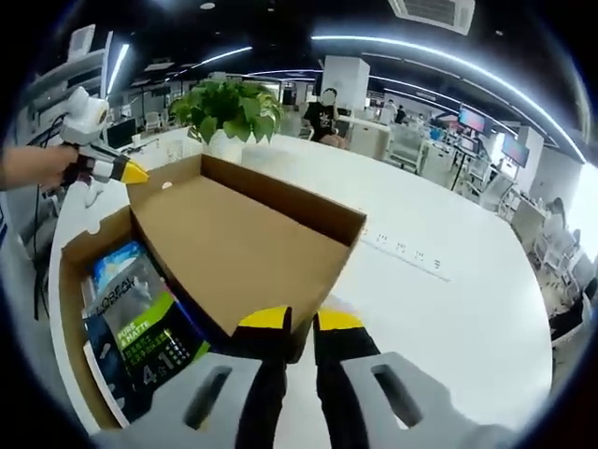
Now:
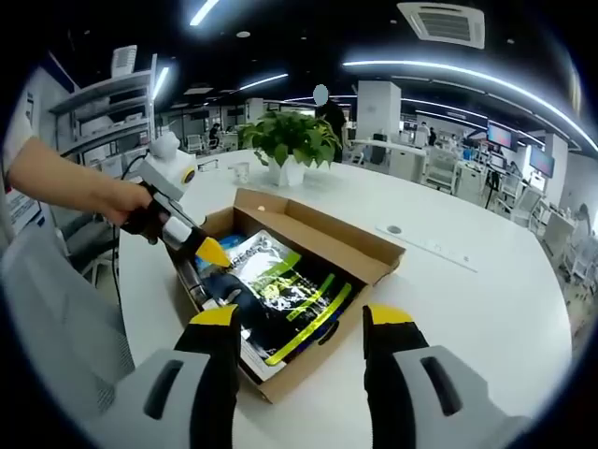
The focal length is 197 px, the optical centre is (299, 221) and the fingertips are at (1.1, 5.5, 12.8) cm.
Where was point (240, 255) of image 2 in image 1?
[116, 289]
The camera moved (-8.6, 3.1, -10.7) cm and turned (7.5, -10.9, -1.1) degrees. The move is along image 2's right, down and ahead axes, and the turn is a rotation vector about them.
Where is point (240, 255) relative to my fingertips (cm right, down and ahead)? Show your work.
Match in image 1: (116, 289)
Lens distortion: too large to triangulate
Depth ≈ 25.4 cm
Right of the camera ≈ -7.9 cm
Down from the camera ≈ 4.6 cm
From the fingertips = (right, down, depth) − fingertips = (-7.9, 4.6, 25.4) − (1.1, 5.5, 12.8) = (-9.0, -0.9, 12.6) cm
Between the fingers? no
